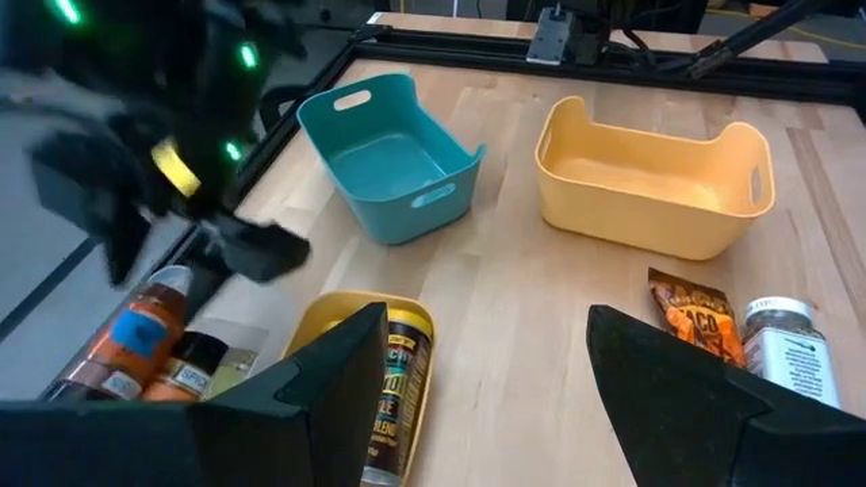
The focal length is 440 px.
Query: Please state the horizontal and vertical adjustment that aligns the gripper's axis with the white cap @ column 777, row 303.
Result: right: 10.1 inches, down: 4.0 inches
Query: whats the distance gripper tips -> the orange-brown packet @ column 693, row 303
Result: 13.4 inches
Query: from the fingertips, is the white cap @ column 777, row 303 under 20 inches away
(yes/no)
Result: yes
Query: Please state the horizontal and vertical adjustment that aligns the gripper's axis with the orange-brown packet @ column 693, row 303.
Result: right: 8.3 inches, down: 4.6 inches
